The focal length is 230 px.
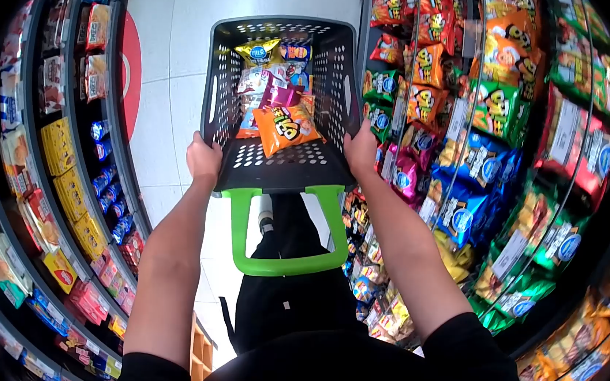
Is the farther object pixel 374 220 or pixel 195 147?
pixel 195 147

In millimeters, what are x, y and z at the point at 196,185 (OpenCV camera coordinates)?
(-209, -11, 400)

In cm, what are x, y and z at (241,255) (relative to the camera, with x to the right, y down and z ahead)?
(-12.2, 12.2, 40.3)

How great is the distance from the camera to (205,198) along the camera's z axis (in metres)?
0.397

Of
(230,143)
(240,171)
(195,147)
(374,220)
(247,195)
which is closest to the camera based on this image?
(374,220)

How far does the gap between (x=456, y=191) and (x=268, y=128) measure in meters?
0.562

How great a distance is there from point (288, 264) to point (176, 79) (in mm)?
1024

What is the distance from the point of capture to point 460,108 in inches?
16.04

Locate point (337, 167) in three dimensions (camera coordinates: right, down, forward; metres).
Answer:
(0.099, -0.070, 0.680)

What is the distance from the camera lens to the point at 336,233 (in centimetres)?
45.4

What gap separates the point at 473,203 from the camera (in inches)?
16.84

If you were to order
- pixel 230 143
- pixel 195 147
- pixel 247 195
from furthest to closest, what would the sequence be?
1. pixel 230 143
2. pixel 247 195
3. pixel 195 147

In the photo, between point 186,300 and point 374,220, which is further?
point 374,220

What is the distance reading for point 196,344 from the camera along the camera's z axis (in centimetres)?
153.1

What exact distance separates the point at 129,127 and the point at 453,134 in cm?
143.7

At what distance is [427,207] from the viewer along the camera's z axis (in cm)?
54.4

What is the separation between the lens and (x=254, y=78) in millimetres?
742

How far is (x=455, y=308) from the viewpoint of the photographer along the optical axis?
19.2 cm

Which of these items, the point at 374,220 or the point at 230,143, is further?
the point at 230,143

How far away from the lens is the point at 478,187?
1.391 ft

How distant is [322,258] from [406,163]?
48.5cm

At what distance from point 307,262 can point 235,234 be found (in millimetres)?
154

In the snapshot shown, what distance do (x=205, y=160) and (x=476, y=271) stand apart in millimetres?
656
